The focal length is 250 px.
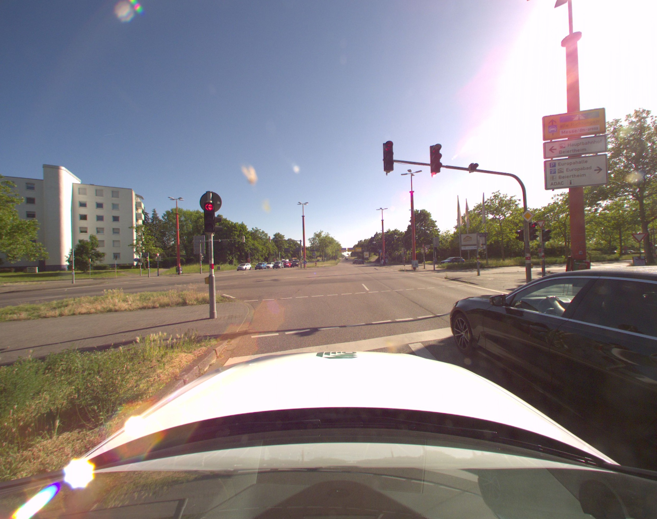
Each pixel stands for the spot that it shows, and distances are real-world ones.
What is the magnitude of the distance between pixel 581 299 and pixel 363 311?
17.8 ft

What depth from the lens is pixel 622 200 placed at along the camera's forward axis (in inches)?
1056

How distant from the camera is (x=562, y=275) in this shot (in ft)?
8.08

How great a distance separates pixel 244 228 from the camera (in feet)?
217

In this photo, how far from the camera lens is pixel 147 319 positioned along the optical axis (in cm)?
695

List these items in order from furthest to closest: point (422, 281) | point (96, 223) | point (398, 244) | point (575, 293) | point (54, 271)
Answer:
point (398, 244)
point (96, 223)
point (54, 271)
point (422, 281)
point (575, 293)

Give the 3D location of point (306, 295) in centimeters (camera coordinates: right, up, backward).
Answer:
(-119, -166, -1107)

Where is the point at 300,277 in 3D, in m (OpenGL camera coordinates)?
(-2.84, -1.70, -21.35)

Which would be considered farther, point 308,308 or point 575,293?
point 308,308

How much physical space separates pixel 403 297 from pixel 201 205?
25.3 ft

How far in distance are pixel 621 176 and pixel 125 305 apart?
36625 millimetres

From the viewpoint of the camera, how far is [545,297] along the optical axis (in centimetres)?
291

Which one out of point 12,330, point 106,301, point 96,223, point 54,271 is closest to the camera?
point 12,330

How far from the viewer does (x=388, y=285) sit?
14379 mm

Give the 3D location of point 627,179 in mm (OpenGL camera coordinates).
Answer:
(27730, 7290, -23115)

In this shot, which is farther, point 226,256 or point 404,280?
point 226,256

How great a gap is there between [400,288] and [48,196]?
2713 inches

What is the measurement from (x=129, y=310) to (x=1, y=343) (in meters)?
3.33

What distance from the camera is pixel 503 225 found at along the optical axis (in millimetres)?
36955

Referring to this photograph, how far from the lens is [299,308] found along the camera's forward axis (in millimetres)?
8116

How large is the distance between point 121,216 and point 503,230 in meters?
76.3

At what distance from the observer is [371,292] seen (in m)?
11.5

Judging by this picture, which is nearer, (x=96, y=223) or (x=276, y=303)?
(x=276, y=303)
